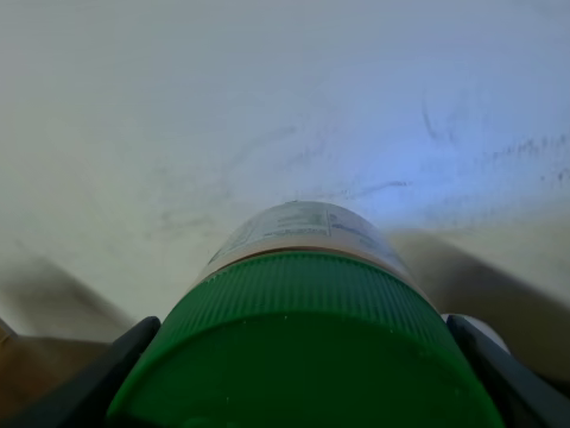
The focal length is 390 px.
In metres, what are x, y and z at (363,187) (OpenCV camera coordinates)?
(0.040, -0.014, 0.193)

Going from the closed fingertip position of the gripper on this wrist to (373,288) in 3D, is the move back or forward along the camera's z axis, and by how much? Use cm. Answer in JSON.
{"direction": "back", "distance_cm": 2.3}

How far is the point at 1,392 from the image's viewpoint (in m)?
0.550

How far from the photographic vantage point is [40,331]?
605 millimetres

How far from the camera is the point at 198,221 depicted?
268 millimetres

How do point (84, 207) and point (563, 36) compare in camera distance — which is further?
point (84, 207)

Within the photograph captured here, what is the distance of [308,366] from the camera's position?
0.061 metres

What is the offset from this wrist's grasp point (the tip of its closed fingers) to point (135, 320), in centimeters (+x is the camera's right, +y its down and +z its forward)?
(-16.2, 7.9, 32.2)

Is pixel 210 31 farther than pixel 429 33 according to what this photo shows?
Yes

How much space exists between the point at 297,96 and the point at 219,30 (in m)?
0.047

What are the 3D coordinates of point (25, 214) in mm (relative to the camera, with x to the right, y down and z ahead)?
(-258, 1, 391)

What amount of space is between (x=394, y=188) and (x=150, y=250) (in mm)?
216

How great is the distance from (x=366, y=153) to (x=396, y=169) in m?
0.016

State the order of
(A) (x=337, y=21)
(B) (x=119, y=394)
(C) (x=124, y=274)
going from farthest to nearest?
(C) (x=124, y=274) → (A) (x=337, y=21) → (B) (x=119, y=394)

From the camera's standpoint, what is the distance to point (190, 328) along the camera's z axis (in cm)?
6.5

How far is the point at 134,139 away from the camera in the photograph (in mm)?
250

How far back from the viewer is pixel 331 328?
0.061m

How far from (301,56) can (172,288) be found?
242 mm

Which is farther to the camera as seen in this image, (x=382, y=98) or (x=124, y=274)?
(x=124, y=274)

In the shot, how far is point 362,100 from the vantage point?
0.549 feet

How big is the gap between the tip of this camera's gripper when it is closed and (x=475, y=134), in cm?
11.6

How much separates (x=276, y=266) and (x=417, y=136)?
0.116m

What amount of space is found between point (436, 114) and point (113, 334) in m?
0.451

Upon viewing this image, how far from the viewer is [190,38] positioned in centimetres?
18.7

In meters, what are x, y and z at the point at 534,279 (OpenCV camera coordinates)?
(0.119, 0.031, 0.178)

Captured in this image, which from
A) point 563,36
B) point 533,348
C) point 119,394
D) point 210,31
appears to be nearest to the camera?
point 119,394

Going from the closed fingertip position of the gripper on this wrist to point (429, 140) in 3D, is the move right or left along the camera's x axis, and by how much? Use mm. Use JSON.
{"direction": "right", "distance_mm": 59}
